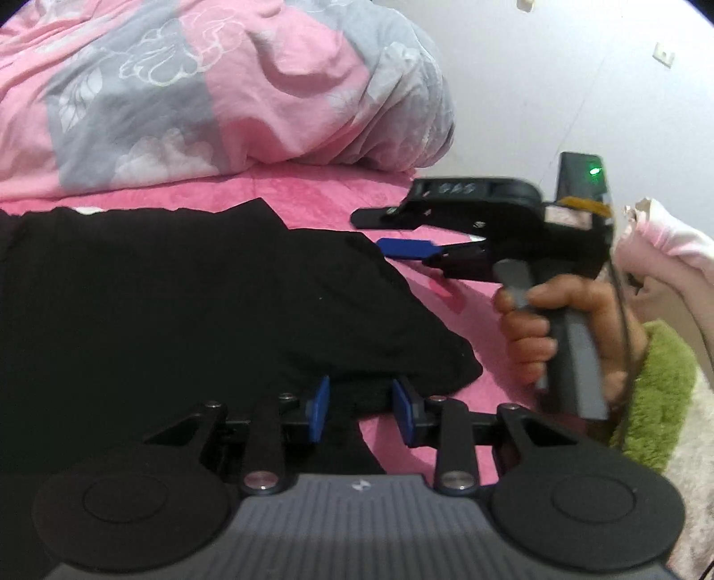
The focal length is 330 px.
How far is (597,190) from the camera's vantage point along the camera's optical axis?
16.3 cm

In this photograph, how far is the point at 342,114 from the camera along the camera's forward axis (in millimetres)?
314

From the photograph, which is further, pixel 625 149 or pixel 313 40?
pixel 625 149

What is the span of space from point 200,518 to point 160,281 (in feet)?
0.400

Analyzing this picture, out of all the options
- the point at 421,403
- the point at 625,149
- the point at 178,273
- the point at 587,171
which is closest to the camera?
the point at 421,403

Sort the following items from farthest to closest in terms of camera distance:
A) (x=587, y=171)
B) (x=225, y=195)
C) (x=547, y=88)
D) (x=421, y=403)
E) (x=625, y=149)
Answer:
(x=547, y=88)
(x=625, y=149)
(x=225, y=195)
(x=587, y=171)
(x=421, y=403)

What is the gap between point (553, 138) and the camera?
3.088 ft

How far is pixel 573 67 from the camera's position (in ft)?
2.604

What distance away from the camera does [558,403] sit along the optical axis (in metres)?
0.164

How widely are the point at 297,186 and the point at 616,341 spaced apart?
308 mm

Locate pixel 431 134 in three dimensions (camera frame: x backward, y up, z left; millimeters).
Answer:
(-424, 242, -102)

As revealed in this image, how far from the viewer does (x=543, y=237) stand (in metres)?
0.172

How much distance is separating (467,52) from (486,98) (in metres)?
0.249

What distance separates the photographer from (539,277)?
188mm

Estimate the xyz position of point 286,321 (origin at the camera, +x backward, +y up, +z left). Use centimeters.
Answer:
(-16.5, -0.9, 3.7)

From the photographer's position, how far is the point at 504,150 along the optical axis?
1.076 metres

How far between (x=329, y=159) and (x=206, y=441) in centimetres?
37.5

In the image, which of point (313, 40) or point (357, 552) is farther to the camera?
point (313, 40)

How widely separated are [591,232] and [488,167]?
1.148 m

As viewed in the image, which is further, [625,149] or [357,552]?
[625,149]

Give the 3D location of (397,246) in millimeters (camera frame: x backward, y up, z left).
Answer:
(-278, 48, -32)

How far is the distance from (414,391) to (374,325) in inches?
2.88

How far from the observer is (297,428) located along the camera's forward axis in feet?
0.310
